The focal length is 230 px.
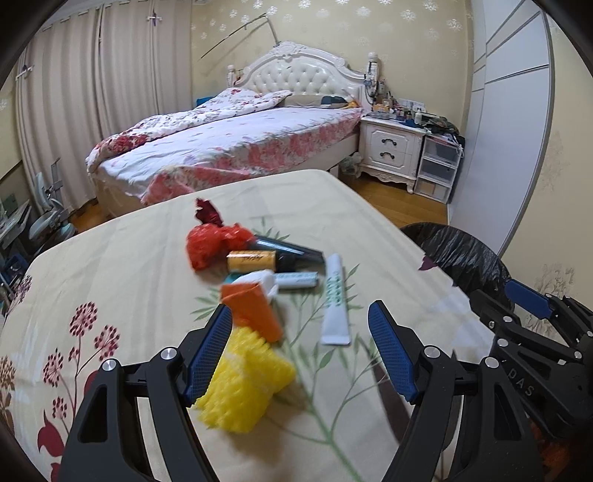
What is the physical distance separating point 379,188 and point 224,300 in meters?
1.84

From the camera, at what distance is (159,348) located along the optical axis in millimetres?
165

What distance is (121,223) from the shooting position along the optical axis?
0.33 meters

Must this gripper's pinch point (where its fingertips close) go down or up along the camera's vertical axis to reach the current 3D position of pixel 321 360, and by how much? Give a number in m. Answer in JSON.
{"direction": "down", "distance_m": 0.054}

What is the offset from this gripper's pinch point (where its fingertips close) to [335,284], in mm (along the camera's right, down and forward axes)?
(33, -2, 79)

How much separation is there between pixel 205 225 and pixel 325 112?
1.55 meters

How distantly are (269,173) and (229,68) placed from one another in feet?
8.31

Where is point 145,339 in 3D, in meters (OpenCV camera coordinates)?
(-0.150, 0.087, 0.171)

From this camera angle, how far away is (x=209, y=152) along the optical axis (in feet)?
2.17

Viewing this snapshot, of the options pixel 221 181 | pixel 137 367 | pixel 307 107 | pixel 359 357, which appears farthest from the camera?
pixel 307 107

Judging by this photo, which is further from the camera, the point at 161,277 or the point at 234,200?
the point at 234,200

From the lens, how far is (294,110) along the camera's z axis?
5.116 feet

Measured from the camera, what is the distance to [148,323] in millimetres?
184

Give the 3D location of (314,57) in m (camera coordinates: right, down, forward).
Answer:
(0.147, -1.924, 1.678)

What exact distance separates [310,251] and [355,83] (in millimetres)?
2165

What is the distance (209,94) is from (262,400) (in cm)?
363.5

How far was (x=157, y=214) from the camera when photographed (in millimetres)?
343

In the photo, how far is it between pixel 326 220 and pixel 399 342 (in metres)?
0.25

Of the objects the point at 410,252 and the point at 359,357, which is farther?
the point at 410,252

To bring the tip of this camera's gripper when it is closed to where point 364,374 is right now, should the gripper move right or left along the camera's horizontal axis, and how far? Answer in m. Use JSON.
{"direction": "right", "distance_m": 0.051}

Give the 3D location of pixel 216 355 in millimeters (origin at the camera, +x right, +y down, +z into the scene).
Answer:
(-35, 45, 84)

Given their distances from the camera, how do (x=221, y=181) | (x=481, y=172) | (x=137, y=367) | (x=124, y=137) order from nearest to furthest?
(x=137, y=367), (x=221, y=181), (x=481, y=172), (x=124, y=137)

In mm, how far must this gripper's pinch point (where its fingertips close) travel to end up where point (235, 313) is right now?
58

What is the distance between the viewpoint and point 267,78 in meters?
2.02

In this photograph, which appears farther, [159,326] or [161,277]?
[161,277]

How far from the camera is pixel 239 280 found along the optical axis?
7.22 inches

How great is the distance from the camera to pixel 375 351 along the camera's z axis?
168 millimetres
